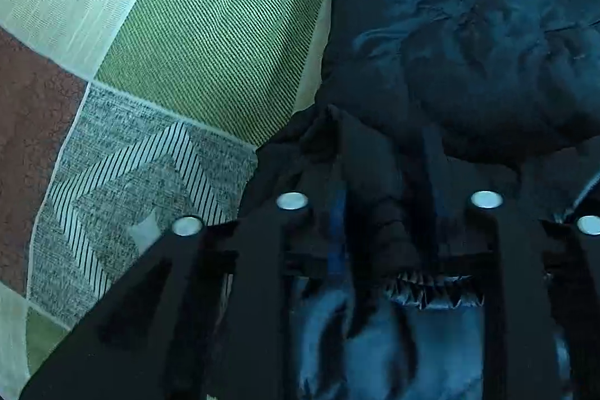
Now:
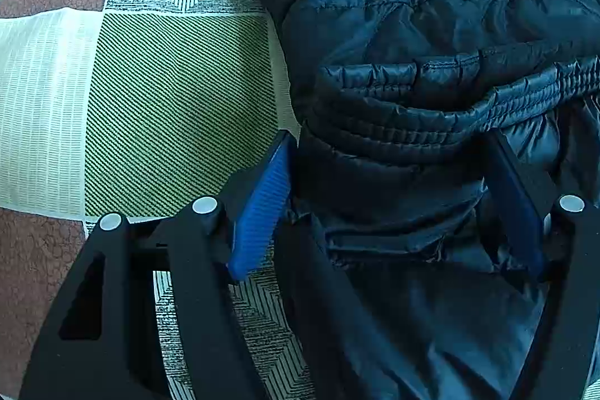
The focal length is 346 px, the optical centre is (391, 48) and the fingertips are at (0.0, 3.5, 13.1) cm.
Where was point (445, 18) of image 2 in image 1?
[484, 43]
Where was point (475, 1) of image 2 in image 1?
[516, 40]
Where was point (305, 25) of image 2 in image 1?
[360, 0]
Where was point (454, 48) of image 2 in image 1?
[484, 69]
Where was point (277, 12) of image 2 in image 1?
out of view
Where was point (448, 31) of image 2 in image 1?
[483, 53]
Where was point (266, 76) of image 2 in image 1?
[306, 34]
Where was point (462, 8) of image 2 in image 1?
[502, 40]
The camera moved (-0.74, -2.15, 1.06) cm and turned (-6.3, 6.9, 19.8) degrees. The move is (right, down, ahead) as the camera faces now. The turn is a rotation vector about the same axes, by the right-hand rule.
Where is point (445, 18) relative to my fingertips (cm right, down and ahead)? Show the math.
In image 1: (484, 43)
Lens distortion: small
Without the rotation = (484, 43) rotated by (6.3, -6.9, -19.8) degrees = (429, -18)
Shift in y = -18 − 18 = -36 px
Pixels from centre = -18 − 48 = -66 px
Depth = (focal length × move down − pixels from centre × move ahead) ÷ shift = (346 × (-2.15) − (-66) × 1.06) ÷ (-36) = (-743.9 − (-69.96)) ÷ (-36) = -673.94 ÷ (-36) = 18.7 cm
Right of the camera = (x − centre x) × depth ÷ focal length = (445 − 391) × 18.7 ÷ 346 = 2.9 cm
Down from the camera = (y − centre y) × depth ÷ focal length = (18 − 48) × 18.7 ÷ 346 = -1.6 cm
From the fingertips = (right, down, depth) − fingertips = (2.9, -1.6, 18.7) − (0.0, 3.5, 13.1) = (2.9, -5.1, 5.6) cm
Between the fingers? no
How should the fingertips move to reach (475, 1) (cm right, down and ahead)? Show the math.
In image 1: (516, 40)
Lens distortion: small
Without the rotation = (516, 40) rotated by (6.3, -6.9, -19.8) degrees = (457, -31)
Shift in y = -31 − 1 = -32 px
Pixels from centre = -31 − 48 = -79 px
Depth = (focal length × move down − pixels from centre × move ahead) ÷ shift = (346 × (-2.15) − (-79) × 1.06) ÷ (-32) = (-743.9 − (-83.74)) ÷ (-32) = -660.16 ÷ (-32) = 20.6 cm
Right of the camera ≈ 5.2 cm
Down from the camera ≈ -2.8 cm
From the fingertips = (right, down, depth) − fingertips = (5.2, -2.8, 20.6) − (0.0, 3.5, 13.1) = (5.2, -6.3, 7.5) cm
Between the fingers? no
